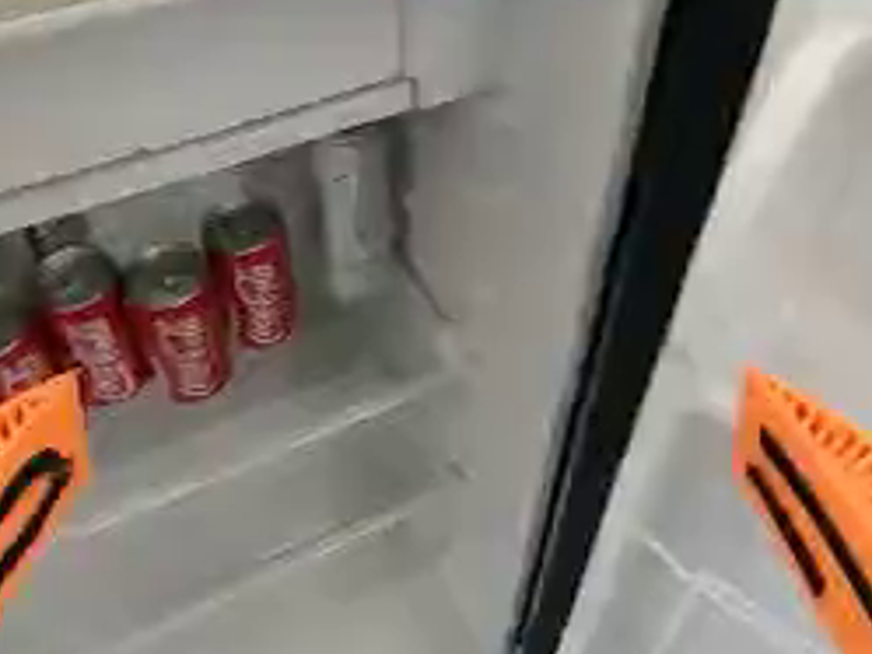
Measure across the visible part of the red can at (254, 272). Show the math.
Actual span ≈ 10.6 cm
Edge pixels: (237, 203), (273, 345)
Span in the image = √((273 − 237)² + (345 − 203)²) = 146 px
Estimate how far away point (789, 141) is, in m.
0.26
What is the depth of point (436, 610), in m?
0.80
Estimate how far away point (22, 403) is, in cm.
15.9
